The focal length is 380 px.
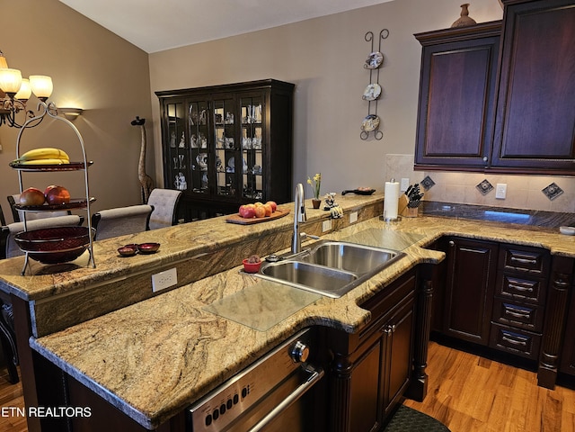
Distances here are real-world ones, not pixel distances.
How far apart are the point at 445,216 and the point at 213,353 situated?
8.91 feet

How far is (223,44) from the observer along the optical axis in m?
4.55

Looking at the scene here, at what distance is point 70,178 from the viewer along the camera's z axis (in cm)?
470

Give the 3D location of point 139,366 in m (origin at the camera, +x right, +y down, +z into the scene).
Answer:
(-0.40, 0.41, 1.04)

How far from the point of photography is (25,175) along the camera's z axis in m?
4.27

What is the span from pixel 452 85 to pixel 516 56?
1.39 feet

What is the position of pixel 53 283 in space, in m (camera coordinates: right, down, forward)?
(-0.75, 0.22, 1.22)

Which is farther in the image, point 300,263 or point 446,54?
point 446,54

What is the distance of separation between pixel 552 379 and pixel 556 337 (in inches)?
10.7

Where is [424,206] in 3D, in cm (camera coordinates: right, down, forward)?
(122, -8, 339)

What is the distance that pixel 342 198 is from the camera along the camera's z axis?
3.31m

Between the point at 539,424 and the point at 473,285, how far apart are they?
88 centimetres

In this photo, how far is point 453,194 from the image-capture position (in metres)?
3.28

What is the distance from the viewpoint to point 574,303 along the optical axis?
90.6 inches

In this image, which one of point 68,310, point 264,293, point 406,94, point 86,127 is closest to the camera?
point 68,310

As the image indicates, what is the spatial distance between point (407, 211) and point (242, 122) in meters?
1.96

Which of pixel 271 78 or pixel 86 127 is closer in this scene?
pixel 271 78

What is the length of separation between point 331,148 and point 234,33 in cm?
185

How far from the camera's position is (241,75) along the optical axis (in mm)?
4473

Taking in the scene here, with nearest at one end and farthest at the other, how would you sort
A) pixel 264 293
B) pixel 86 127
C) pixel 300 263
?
pixel 264 293, pixel 300 263, pixel 86 127

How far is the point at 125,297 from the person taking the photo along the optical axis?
56.0 inches

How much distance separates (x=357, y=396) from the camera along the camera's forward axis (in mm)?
1610

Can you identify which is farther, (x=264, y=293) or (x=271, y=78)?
(x=271, y=78)
